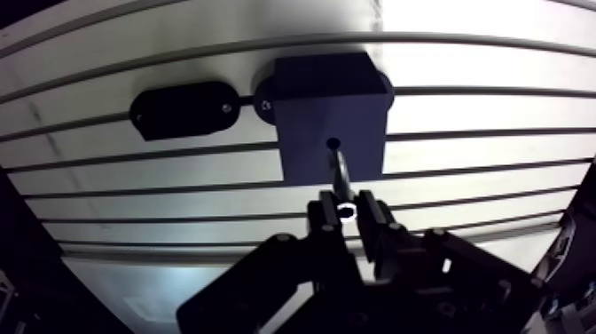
- the black holder width (real): 4.5 centimeters
- distance camera to the black holder: 27.8 centimeters
- farther target (the slotted table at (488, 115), the dark blue block): The slotted table
- Distance (the dark blue block at (306, 97), the slotted table): 20.2 centimeters
